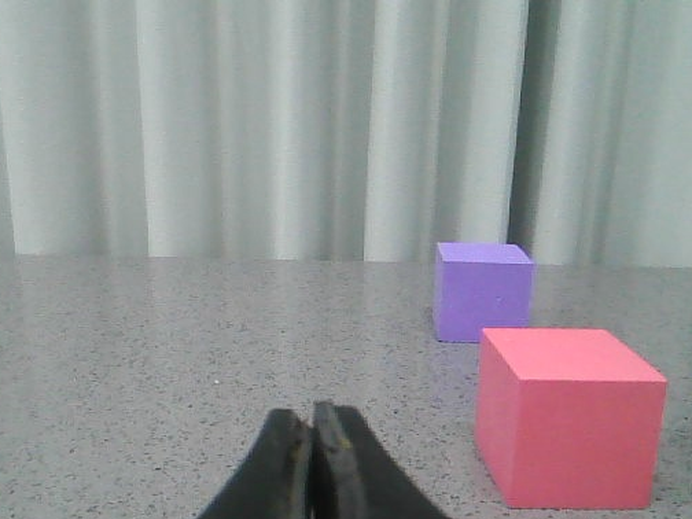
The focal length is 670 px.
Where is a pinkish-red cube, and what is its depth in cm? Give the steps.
Position in the image: (566, 416)
Edge pixels: (475, 418), (662, 418)
Apparent size = 662 - 475 = 187 px
Real size: about 8.4 cm
Depth = focal length * real size / apparent size = 670 * 8.4 / 187 = 30.1 cm
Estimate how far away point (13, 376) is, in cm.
42.0
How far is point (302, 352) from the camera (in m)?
0.461
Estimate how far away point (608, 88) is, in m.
0.679
